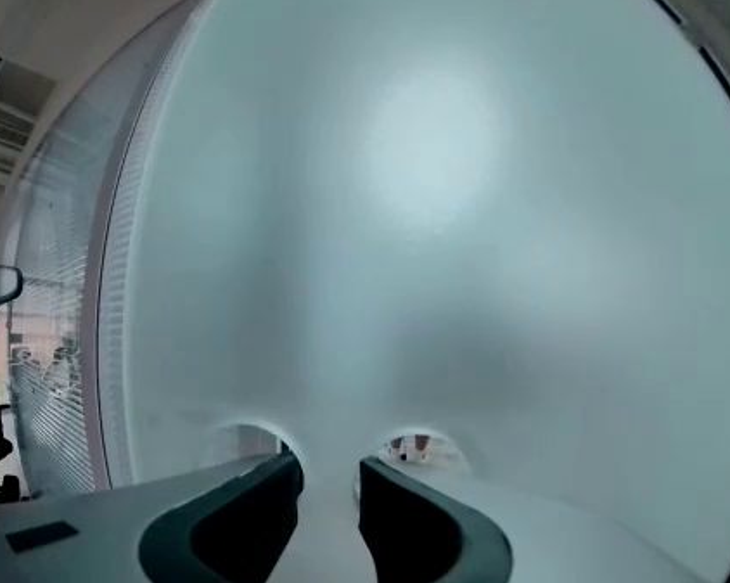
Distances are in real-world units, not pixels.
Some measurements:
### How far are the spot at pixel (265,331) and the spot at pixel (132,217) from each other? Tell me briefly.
~15.6 inches

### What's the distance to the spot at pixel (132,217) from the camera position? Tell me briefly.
Its depth is about 15.7 inches.

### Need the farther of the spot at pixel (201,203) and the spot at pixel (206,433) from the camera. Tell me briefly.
The spot at pixel (201,203), by depth.

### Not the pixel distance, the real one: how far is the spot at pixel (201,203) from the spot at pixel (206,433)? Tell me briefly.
I get 13.8 inches.

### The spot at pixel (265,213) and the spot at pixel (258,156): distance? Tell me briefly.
I'd say 3.9 inches.

